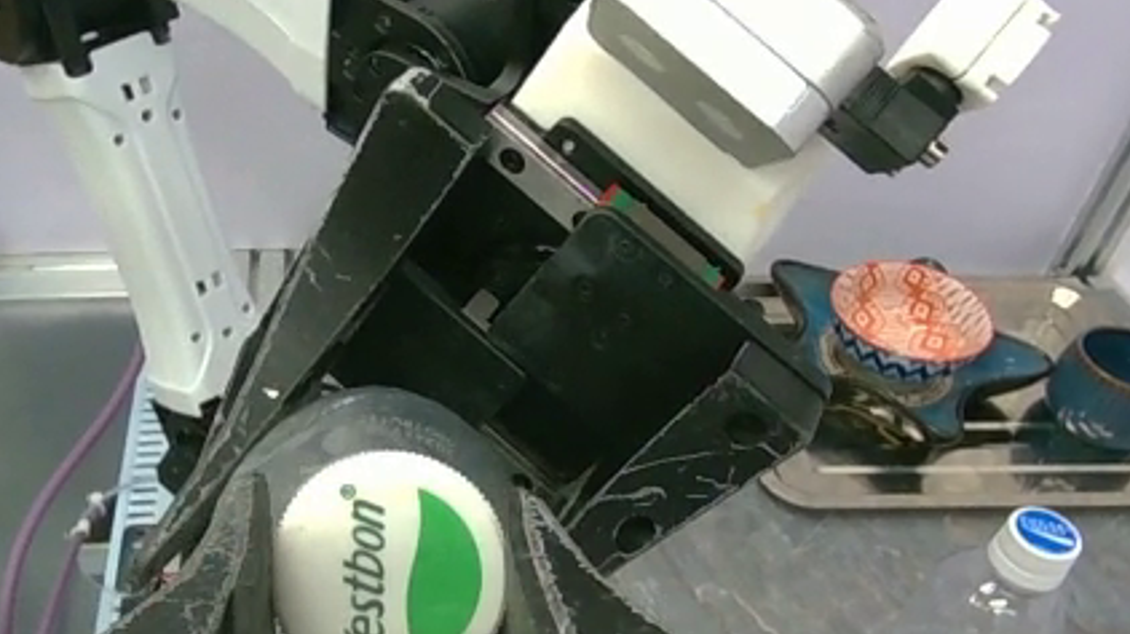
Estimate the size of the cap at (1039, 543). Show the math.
Physical size: about 3.5 cm
Edge pixels: (1013, 582), (1058, 515)
Apparent size = sqrt((1058 - 1013)^2 + (582 - 515)^2) = 81 px
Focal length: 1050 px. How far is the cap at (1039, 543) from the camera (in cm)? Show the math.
Distance = focal length * physical size / apparent size = 1050 * 3.5 / 81 = 45.4 cm
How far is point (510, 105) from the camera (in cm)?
21.5
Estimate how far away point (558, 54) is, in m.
0.21
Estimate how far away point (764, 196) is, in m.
0.20
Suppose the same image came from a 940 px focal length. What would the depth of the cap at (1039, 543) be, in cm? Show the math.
Distance = focal length * physical size / apparent size = 940 * 3.5 / 81 = 40.6 cm
